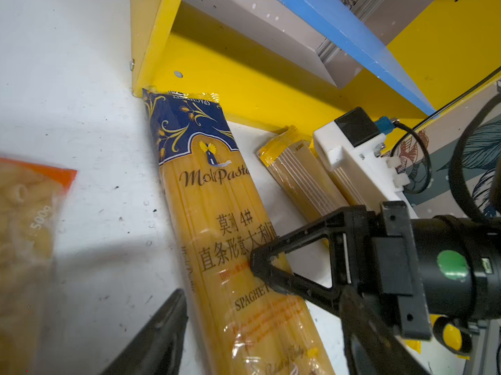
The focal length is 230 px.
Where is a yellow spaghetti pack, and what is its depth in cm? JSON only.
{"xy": [260, 334], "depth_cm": 14.7}
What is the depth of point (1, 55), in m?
0.167
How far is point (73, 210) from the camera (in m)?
0.146
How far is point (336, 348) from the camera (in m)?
0.212
